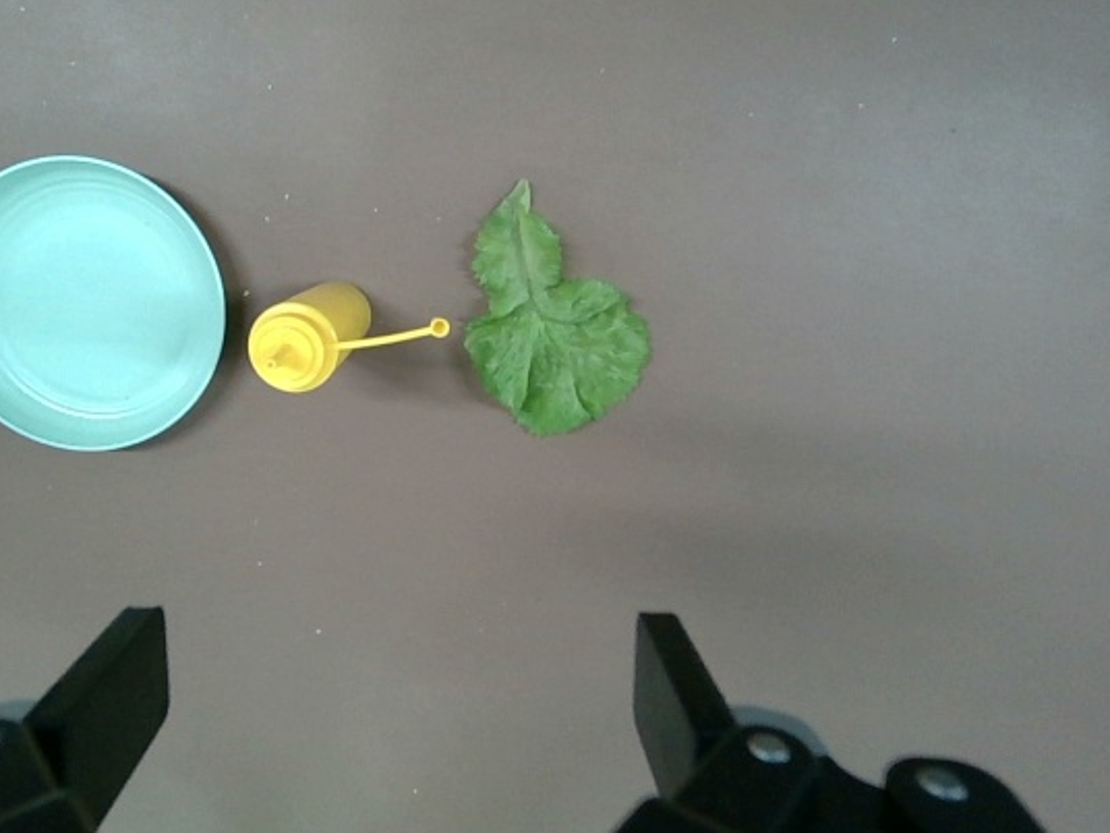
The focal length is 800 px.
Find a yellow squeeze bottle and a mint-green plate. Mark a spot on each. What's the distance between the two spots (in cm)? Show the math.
Yellow squeeze bottle: at (305, 334), depth: about 40.3 cm
Mint-green plate: at (75, 282), depth: about 54.8 cm
Offset in the image plane: about 19.0 cm
Depth offset = 54.8 - 40.3 = 14.5 cm
Total distance = sqrt(offset in the image plane^2 + depth offset^2) = sqrt(19.0^2 + 14.5^2) = 23.9 cm
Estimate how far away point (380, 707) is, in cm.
60.2
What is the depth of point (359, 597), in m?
0.59
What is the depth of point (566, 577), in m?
0.58
